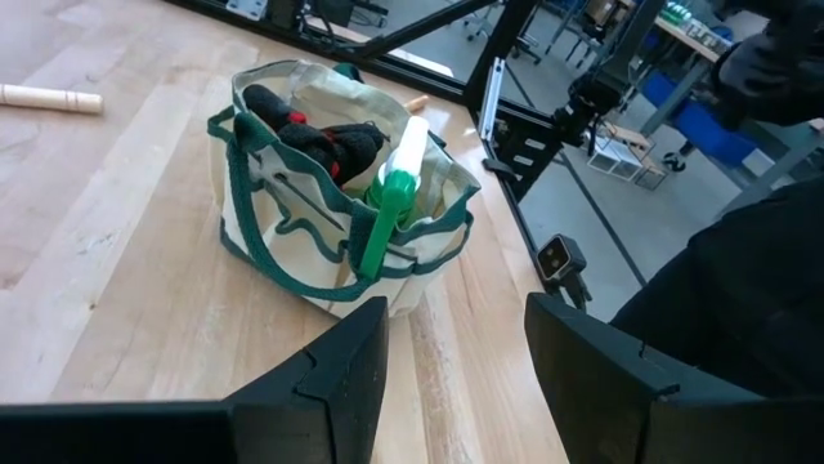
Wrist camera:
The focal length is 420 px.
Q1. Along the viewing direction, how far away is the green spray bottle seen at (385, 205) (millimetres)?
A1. 213 mm or so.

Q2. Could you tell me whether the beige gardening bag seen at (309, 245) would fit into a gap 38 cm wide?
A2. Yes

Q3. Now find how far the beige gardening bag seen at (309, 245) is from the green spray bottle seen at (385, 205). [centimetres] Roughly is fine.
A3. About 8 cm.

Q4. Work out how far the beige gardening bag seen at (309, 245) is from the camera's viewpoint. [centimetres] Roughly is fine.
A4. Close to 27 cm.

